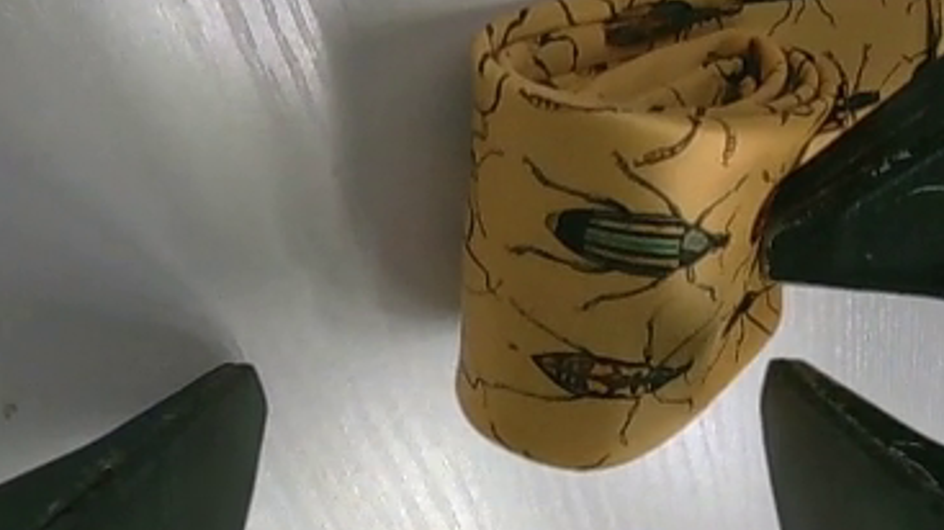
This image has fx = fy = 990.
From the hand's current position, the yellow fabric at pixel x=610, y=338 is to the right.
